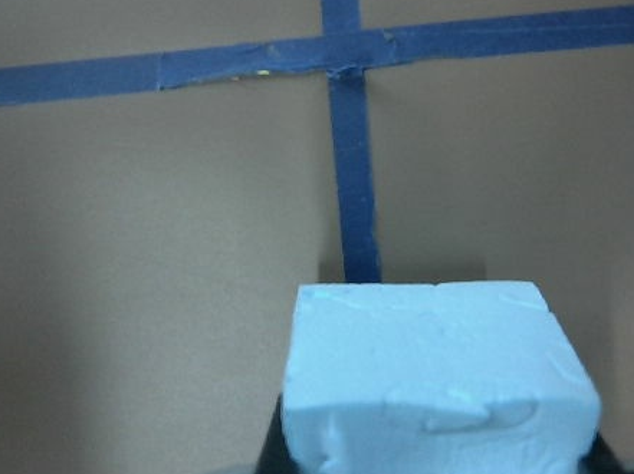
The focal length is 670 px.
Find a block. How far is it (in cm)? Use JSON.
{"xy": [440, 404], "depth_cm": 12.2}
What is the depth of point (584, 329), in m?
0.186
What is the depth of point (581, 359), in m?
0.187
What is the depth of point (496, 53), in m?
0.177
